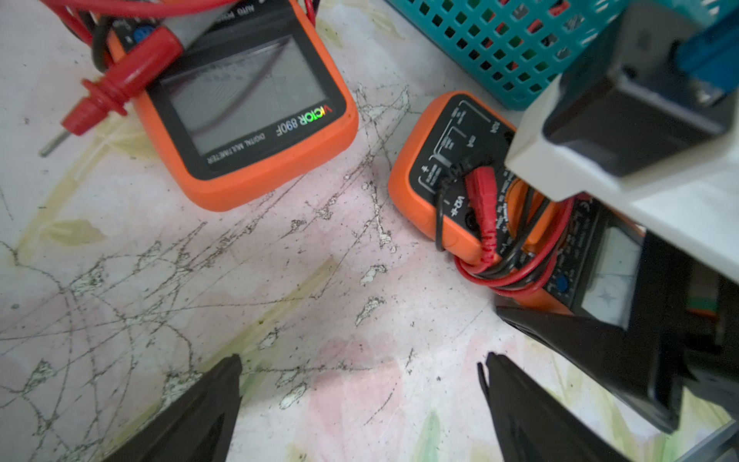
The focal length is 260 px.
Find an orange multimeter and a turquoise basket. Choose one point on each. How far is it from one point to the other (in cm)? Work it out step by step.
Orange multimeter: at (247, 112), depth ≈ 10.4 cm
Turquoise basket: at (514, 42), depth ≈ 15.5 cm
Difference across the image ≈ 14.9 cm
Depth difference = 15.5 − 10.4 = 5.1 cm
Total distance = √(difference across the image² + depth difference²) = √(14.9² + 5.1²) = 15.7 cm
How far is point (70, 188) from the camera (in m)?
0.120
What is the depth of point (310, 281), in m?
0.145
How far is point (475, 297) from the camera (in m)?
0.175
